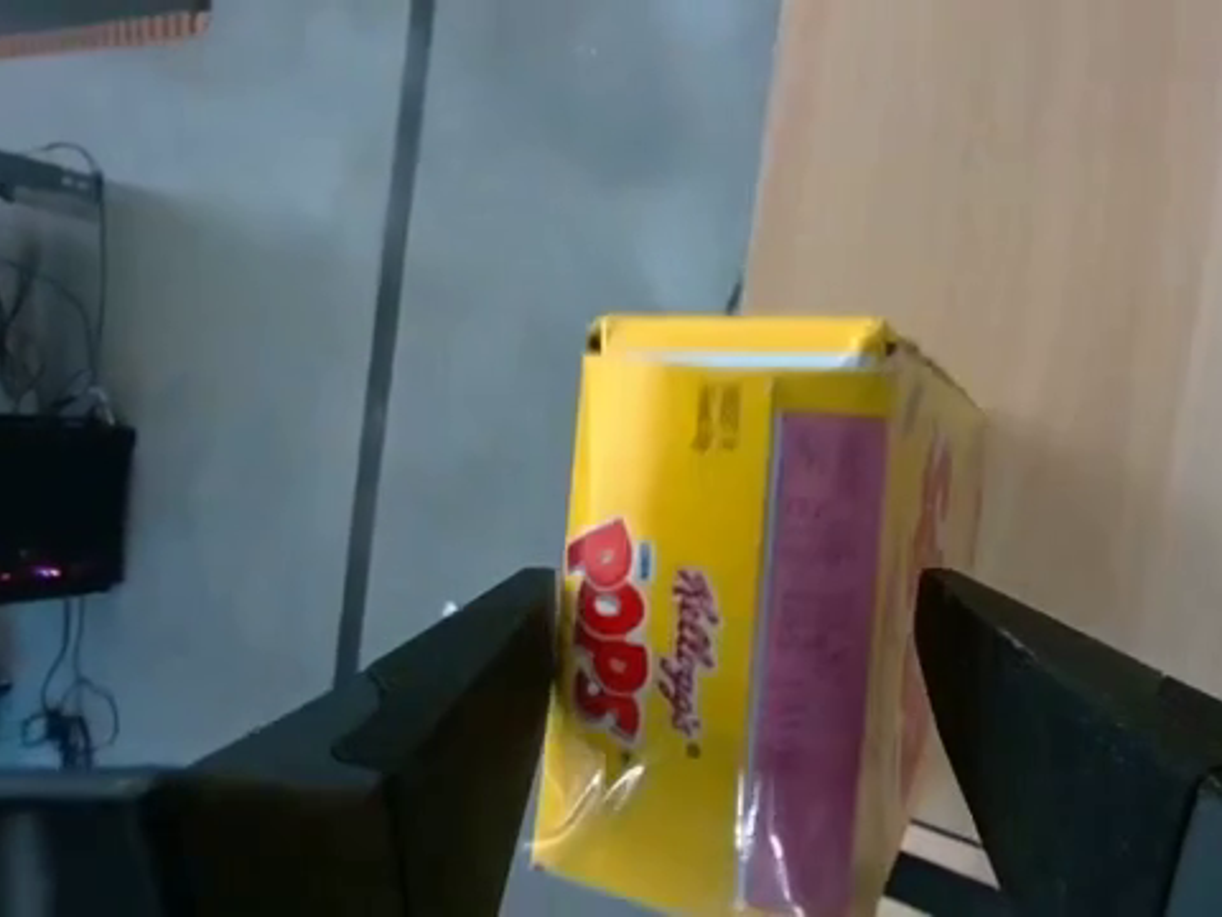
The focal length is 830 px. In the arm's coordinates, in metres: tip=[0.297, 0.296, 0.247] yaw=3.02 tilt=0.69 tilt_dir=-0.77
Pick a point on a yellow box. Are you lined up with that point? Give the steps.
Yellow box: pixel (777, 462)
Spot straight below the gripper: (749, 609)
Error right in the picture ≈ 0.015 m
Error up in the picture ≈ 0.018 m
Picture right, in the arm's axes = (cos(yaw), sin(yaw)) = (cos(3.02), sin(3.02)) = (-0.993, 0.121)
Picture up, in the arm's axes = (-sin(yaw), cos(yaw)) = (-0.121, -0.993)
Move = error right · picture right + error up · picture up = 0.015 · (-0.993, 0.121) + 0.018 · (-0.121, -0.993) = (-0.017, -0.016) m
Target = tip + move = (0.297, 0.296) + (-0.017, -0.016) = (0.280, 0.280) m
Length of the move = √((-0.017)² + (-0.016)²) = 0.023 m
Lined up (within 0.02 m)? 0.023 ≥ 0.02, so no
